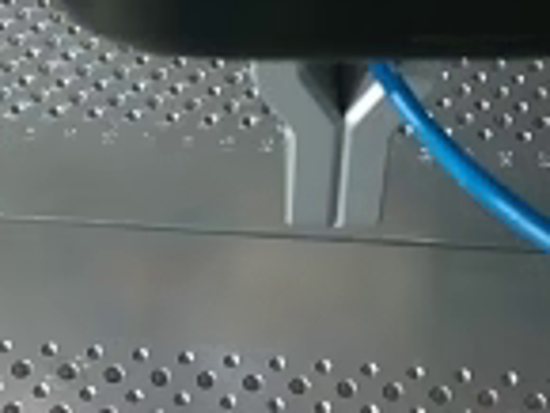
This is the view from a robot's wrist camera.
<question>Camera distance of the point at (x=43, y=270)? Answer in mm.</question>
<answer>Approximately 527 mm.</answer>
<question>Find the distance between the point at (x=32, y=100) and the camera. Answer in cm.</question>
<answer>I'd say 59.0 cm.</answer>
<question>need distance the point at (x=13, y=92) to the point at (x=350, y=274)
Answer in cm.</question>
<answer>I get 20.3 cm.</answer>
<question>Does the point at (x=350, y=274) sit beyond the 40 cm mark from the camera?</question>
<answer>Yes</answer>
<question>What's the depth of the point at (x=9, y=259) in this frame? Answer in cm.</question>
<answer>Roughly 52.9 cm from the viewpoint.</answer>
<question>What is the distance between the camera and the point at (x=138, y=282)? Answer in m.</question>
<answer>Estimated at 0.525 m.</answer>
